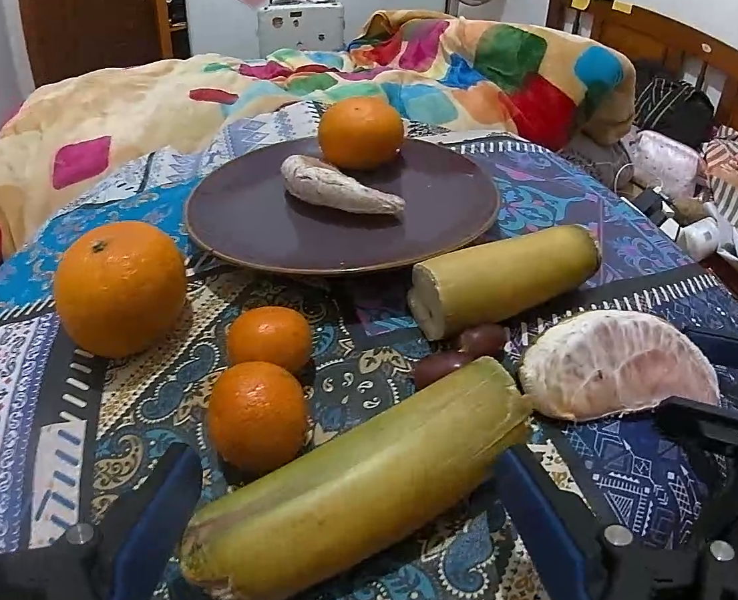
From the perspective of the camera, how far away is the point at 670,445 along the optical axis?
133 millimetres

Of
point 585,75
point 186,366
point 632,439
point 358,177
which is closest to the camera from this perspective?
point 632,439

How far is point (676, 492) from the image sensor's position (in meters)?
0.117

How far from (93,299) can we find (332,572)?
138 mm

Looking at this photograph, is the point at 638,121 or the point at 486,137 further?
the point at 638,121

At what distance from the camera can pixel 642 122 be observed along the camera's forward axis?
886 mm

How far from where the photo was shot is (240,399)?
12.1 cm

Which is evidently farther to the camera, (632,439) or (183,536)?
(632,439)

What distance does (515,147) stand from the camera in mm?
355

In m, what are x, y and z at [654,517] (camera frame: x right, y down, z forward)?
(0.109, 0.078, 0.110)

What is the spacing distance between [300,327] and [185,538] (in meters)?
0.090

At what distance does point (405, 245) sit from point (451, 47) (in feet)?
2.518

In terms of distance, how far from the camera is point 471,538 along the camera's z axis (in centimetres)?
11.3

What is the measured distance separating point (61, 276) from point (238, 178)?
15.7 centimetres

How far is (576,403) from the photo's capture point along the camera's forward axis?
14.4cm

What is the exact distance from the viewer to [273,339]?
0.486 ft

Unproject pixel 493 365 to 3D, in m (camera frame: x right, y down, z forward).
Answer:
(0.040, 0.020, 0.125)

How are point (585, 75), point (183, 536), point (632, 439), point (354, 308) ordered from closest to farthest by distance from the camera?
point (183, 536), point (632, 439), point (354, 308), point (585, 75)

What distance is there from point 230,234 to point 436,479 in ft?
0.582

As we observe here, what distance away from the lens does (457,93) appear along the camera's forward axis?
2.054ft

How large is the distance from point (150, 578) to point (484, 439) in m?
0.094

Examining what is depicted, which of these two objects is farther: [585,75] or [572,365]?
[585,75]

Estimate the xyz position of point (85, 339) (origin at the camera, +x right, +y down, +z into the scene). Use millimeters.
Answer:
(-124, 14, 148)
